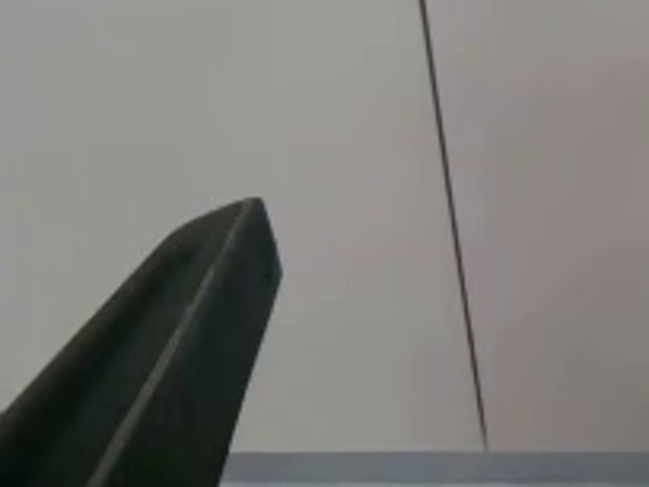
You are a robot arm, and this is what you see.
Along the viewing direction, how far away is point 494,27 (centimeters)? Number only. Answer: 52.3
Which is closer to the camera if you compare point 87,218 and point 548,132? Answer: point 548,132
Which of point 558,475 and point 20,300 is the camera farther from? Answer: point 558,475
